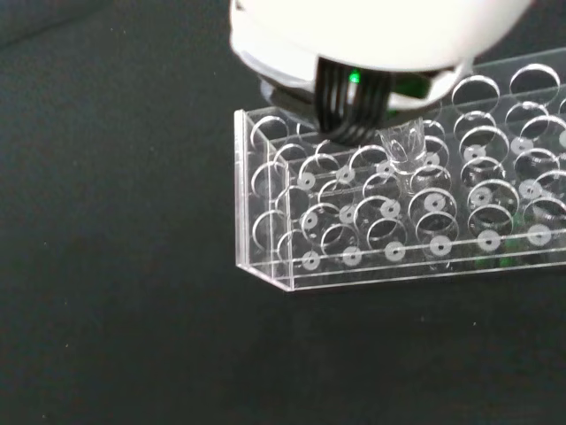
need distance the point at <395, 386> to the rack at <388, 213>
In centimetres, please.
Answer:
9.1 cm
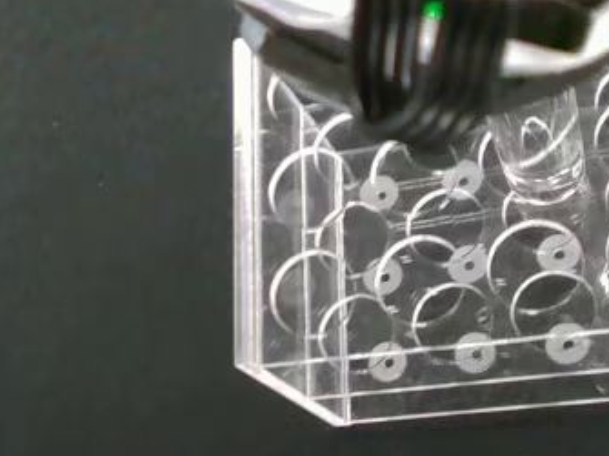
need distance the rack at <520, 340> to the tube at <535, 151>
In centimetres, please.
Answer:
5.2 cm
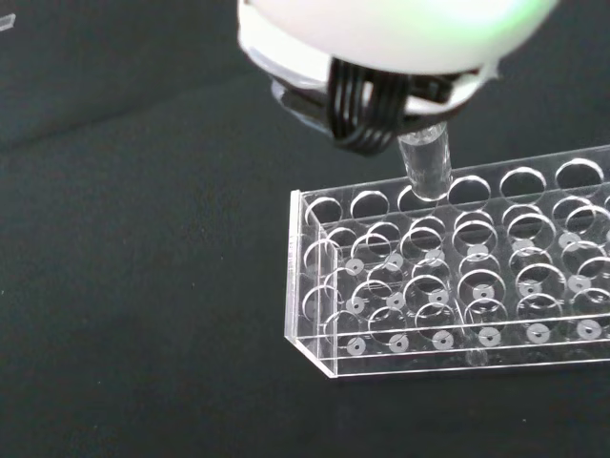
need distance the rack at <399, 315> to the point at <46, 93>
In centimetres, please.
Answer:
38.7 cm
